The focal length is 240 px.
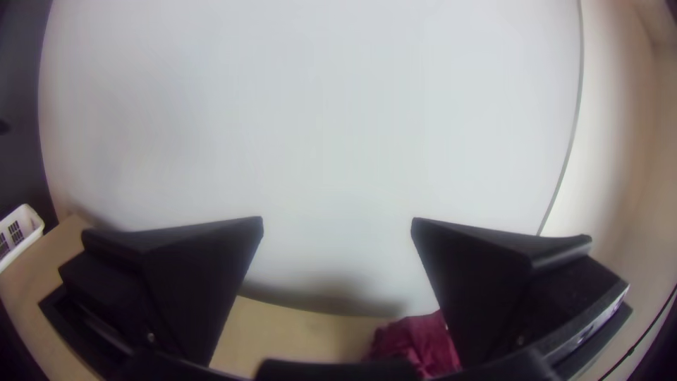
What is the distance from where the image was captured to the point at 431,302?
59.0 cm

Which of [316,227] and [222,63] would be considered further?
[316,227]

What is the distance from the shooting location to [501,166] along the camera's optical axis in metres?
0.454

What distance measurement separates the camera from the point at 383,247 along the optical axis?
1.730 ft

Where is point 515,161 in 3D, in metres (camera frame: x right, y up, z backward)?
(0.403, 0.002, -0.449)

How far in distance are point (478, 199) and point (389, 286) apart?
0.317 m

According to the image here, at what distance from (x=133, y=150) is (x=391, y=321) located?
30.09 inches

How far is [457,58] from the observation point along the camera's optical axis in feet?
1.285

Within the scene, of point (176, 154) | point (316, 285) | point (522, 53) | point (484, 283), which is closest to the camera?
point (484, 283)

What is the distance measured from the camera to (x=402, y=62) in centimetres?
40.1

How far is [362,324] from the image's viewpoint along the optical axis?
42.2cm

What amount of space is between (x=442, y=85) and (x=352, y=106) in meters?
0.176

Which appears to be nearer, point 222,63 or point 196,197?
point 222,63

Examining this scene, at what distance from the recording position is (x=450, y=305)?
0.228ft

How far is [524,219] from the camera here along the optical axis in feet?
1.627

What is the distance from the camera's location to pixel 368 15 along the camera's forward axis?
0.376 meters

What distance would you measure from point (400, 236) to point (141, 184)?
0.695m

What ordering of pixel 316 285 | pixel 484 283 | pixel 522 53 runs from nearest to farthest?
pixel 484 283 → pixel 522 53 → pixel 316 285

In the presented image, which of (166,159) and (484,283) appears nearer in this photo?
(484,283)

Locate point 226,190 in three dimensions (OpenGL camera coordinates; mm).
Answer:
(-252, -63, -496)

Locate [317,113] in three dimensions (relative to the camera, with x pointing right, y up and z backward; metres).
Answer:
(-0.040, 0.088, -0.437)

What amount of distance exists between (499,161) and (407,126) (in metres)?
0.236

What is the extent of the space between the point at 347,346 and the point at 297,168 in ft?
1.212
